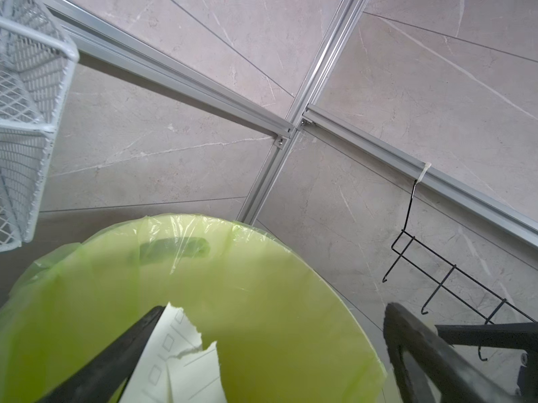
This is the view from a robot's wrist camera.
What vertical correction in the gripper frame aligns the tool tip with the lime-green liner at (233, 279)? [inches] 5.2 down
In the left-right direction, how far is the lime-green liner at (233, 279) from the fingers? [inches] 2.1 to the left
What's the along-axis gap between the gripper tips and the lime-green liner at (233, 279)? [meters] 0.146
